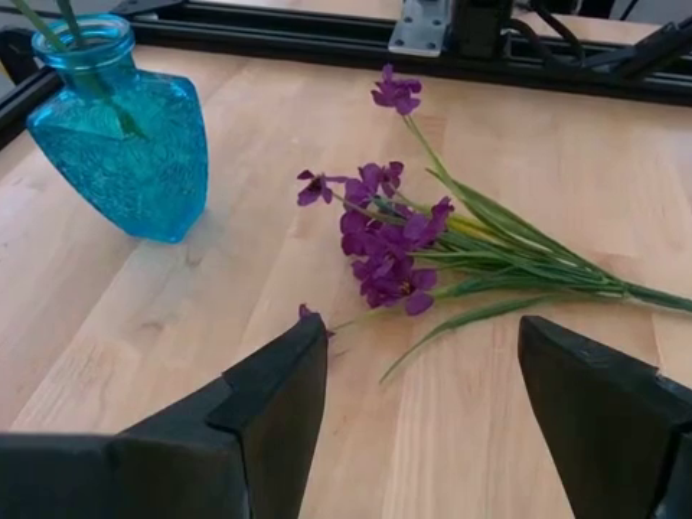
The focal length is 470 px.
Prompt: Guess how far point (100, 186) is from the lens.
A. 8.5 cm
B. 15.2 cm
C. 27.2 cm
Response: C

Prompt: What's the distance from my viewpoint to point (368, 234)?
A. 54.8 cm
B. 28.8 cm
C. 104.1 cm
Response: B

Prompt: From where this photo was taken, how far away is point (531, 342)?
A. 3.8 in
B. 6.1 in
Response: A

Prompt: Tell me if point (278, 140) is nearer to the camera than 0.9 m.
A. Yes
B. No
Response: A

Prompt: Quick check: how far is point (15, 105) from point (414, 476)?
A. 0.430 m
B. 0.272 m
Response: A

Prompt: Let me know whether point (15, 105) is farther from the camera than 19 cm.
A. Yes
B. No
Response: A

